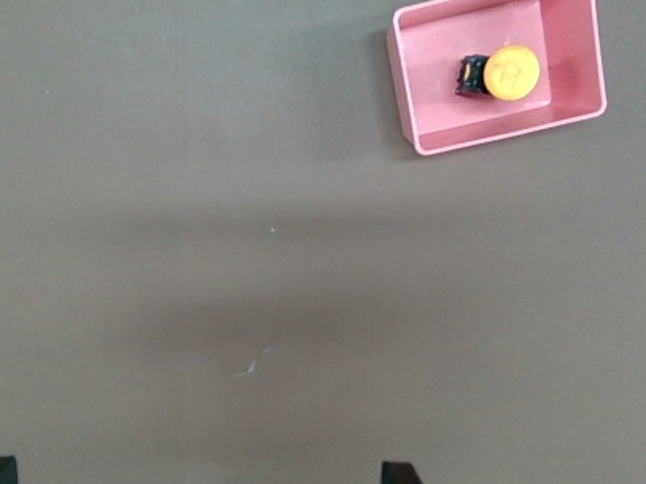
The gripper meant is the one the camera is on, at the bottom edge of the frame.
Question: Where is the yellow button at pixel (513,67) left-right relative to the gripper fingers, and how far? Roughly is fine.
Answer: Measured sideways from the fingers, the position of the yellow button at pixel (513,67) is 20cm to the right.

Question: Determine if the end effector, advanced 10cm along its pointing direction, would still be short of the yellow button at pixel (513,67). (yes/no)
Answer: yes

